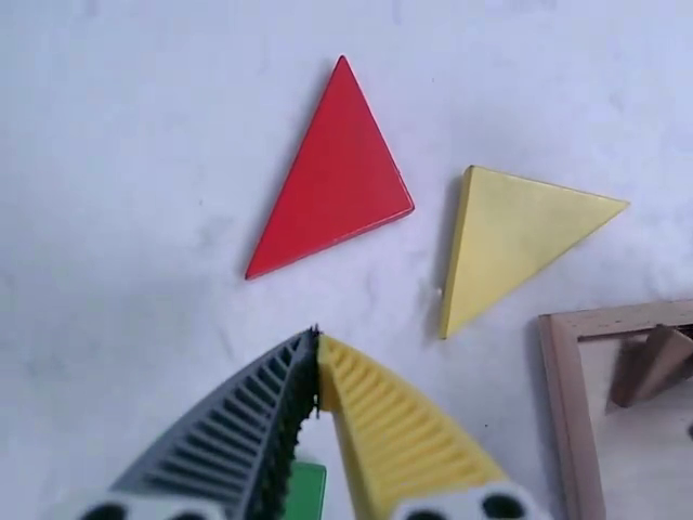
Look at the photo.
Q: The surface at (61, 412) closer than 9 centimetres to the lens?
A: No
